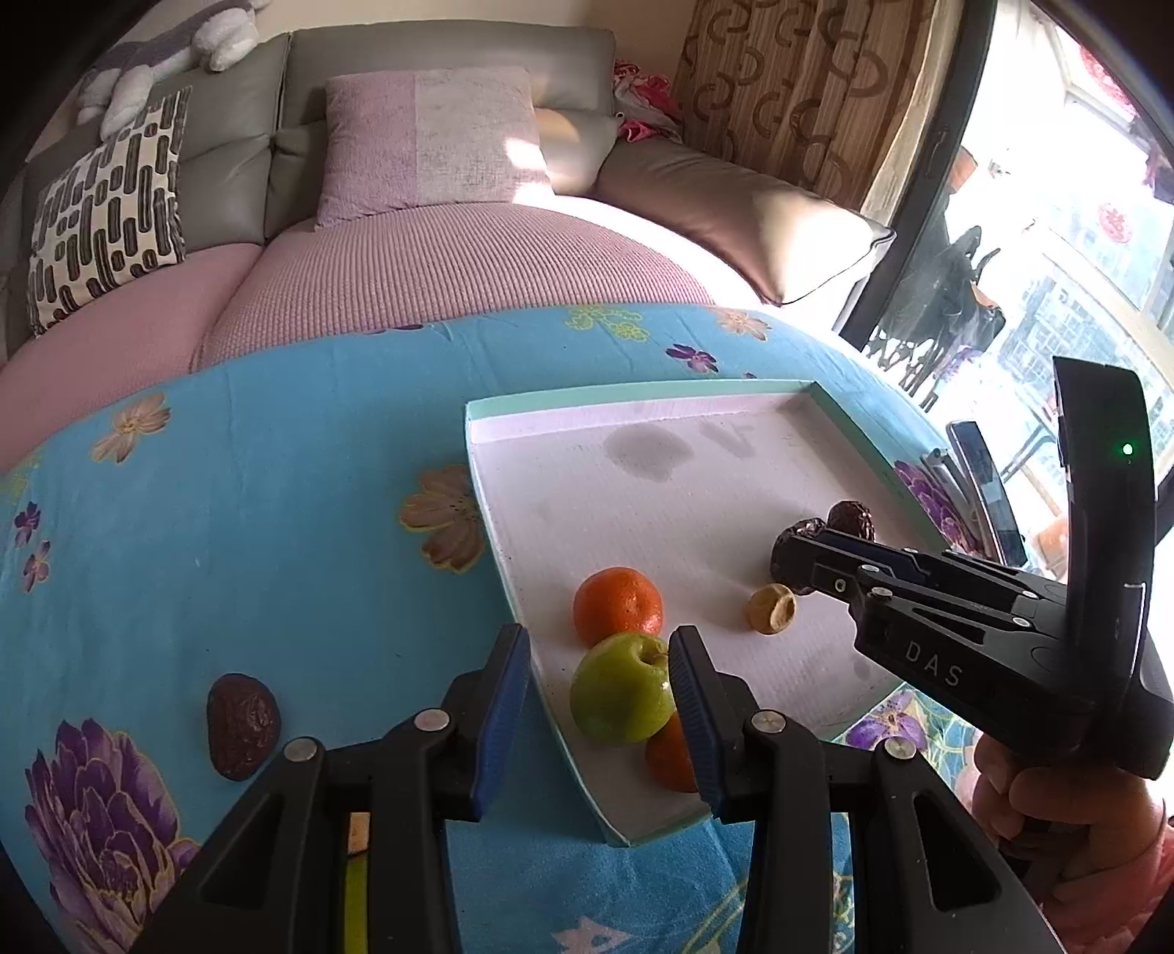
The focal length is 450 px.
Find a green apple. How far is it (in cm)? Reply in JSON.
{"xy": [619, 686], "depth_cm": 14.6}
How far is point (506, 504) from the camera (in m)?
0.24
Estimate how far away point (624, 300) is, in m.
0.47
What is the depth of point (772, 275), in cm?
56.8
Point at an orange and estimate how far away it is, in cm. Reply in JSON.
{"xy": [619, 606], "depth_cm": 17.9}
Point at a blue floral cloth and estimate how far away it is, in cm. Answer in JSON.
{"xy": [241, 515], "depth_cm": 20.0}
